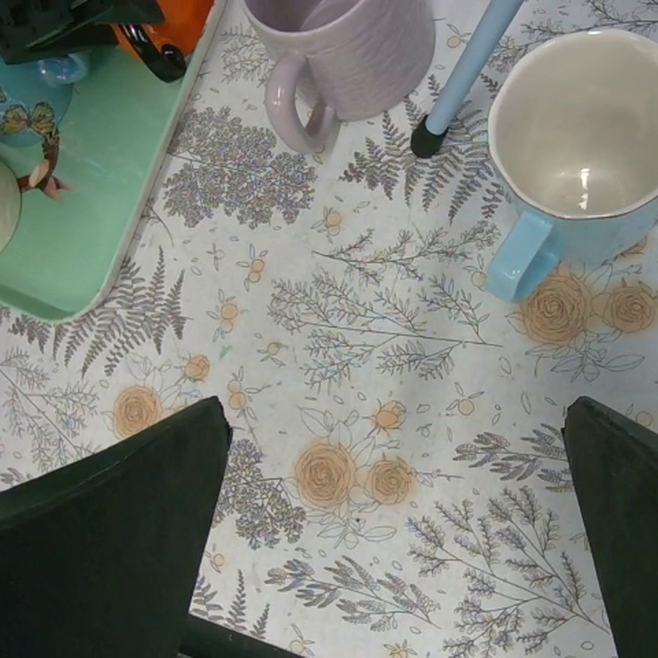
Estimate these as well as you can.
(1) Say the tray seen at (51, 274) is blown rightward. Does it drift toward the edge or the middle of the image? Return JSON.
Solution: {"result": "the middle"}
(2) Looking through the wrist camera, on which side of the gripper would you not find the light blue mug seen at (595, 106): right or left? Return JSON.
Solution: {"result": "left"}
(3) Of the gripper's right or left sides in the wrist camera view, which one lacks the light blue mug seen at (595, 106)? Return JSON.
Solution: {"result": "left"}
